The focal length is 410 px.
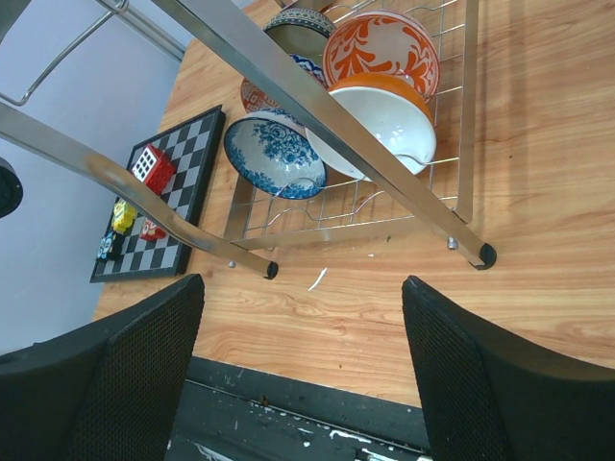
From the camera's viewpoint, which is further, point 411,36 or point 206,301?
point 206,301

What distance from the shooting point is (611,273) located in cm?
29.0

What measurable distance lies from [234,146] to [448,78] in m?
0.247

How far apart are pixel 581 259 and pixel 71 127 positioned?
0.915 meters

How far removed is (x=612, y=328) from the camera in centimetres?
27.8

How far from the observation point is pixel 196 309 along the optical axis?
14.0cm

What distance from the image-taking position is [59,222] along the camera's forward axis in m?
0.827

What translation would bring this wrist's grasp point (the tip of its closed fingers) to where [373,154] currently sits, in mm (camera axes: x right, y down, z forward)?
(39, -62, 83)

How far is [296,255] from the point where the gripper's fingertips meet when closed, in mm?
356

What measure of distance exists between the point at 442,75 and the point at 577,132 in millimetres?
166

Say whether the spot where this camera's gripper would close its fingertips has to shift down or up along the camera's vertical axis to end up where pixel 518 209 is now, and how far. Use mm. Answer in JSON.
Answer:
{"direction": "up", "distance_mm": 36}

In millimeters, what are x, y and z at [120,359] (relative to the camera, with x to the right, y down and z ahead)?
(-39, 27, 88)

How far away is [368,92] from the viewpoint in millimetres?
325

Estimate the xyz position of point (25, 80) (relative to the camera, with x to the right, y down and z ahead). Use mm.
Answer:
(-541, -289, 799)

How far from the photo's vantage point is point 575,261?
307mm

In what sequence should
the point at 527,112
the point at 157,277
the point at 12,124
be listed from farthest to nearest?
the point at 157,277, the point at 527,112, the point at 12,124

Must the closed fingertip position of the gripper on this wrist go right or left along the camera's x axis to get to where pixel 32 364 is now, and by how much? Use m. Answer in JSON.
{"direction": "left", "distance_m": 0.044}

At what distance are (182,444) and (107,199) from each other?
22.72 inches

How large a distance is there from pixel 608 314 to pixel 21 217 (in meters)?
0.901

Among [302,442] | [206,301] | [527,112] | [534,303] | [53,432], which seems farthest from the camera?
[206,301]

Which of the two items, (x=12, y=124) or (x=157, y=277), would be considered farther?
(x=157, y=277)

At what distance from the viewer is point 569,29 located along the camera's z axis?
1.238 ft

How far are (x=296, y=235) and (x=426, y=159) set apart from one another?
0.562 ft

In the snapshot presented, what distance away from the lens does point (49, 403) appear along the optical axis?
0.065 meters

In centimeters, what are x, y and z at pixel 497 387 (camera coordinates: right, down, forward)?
(3.2, 2.7, 6.9)

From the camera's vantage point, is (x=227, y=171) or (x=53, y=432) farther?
(x=227, y=171)

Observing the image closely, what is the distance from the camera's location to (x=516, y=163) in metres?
0.365
